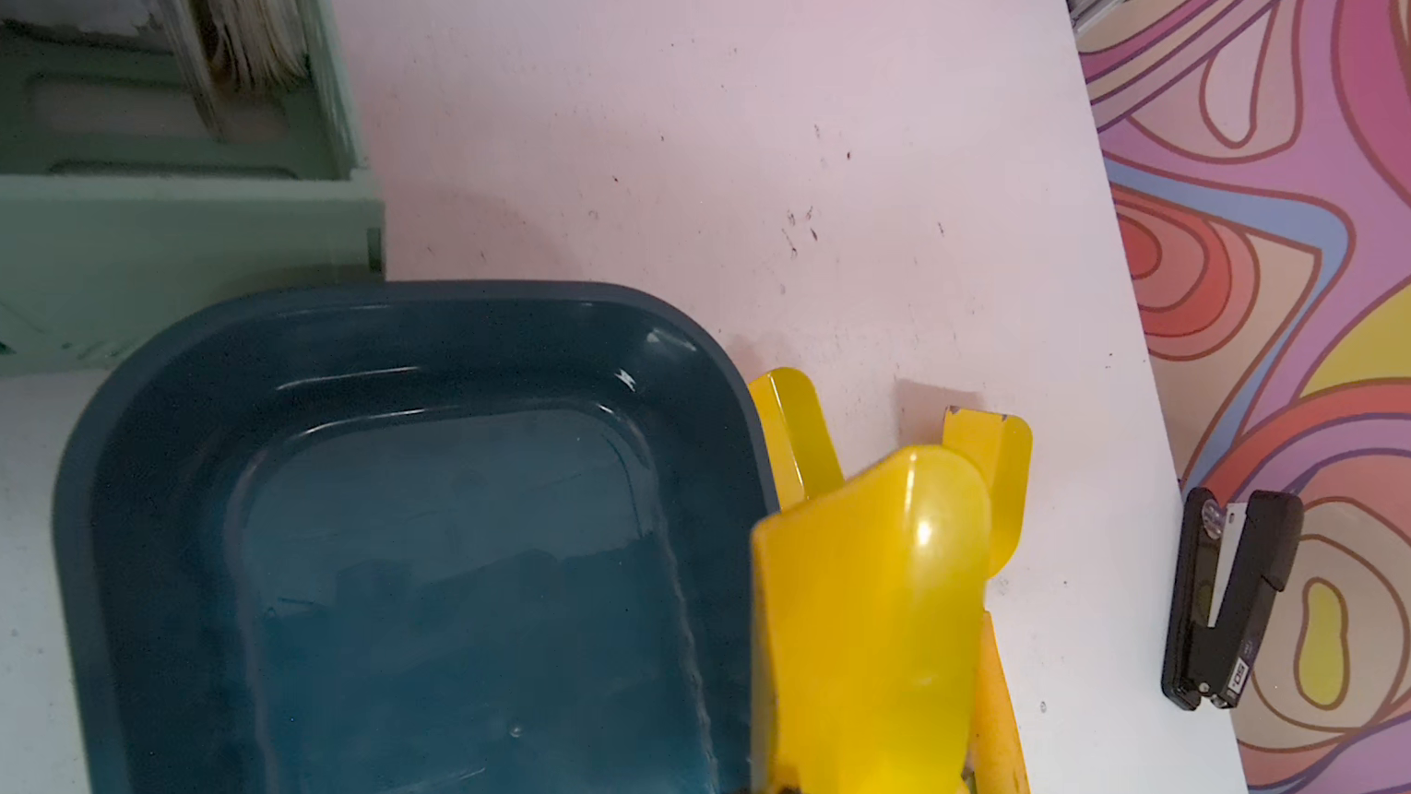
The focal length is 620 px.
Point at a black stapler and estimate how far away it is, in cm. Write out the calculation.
Location: (1237, 544)
Edges: (1215, 703), (1245, 503)
Apparent span = √((1245 - 1215)² + (703 - 503)²) = 202 px
True span ≈ 13.8 cm
Distance from the camera = focal length × true span / apparent span = 620 × 13.8 / 202 = 42.4 cm
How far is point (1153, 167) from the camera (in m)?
0.50
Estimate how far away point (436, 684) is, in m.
0.20
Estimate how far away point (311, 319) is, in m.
0.15
